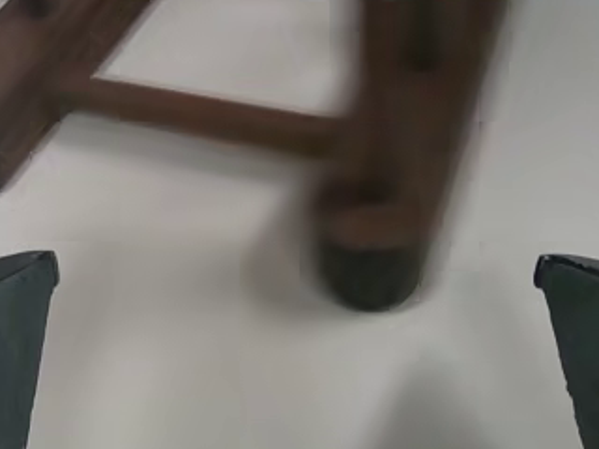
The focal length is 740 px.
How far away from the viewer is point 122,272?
0.147m

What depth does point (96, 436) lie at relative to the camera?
4.86 inches

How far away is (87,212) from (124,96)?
30 mm

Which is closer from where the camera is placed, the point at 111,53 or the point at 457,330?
the point at 457,330

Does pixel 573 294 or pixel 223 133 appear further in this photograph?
pixel 223 133

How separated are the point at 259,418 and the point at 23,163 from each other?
0.093 m

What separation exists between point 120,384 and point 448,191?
71 millimetres

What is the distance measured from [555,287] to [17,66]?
0.433ft

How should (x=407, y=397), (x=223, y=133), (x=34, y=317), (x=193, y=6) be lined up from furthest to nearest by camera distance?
(x=193, y=6), (x=223, y=133), (x=407, y=397), (x=34, y=317)

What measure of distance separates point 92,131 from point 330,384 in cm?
9.3

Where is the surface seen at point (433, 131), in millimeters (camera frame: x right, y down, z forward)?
(25, -18, 144)

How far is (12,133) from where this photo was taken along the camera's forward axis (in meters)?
0.170

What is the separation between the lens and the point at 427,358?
0.128m

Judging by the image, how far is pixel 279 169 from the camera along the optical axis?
6.34 inches

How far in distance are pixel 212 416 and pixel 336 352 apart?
24 mm

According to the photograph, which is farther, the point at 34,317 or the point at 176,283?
the point at 176,283

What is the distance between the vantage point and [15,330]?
0.086m

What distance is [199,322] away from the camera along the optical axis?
0.137 m

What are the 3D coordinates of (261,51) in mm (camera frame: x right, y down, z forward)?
(-10, -46, 196)

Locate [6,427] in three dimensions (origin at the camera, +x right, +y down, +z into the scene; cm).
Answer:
(-3.3, 2.3, 8.0)

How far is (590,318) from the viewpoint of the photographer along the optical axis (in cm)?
9.5

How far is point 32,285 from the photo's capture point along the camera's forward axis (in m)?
0.093

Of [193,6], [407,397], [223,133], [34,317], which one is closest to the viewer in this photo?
[34,317]
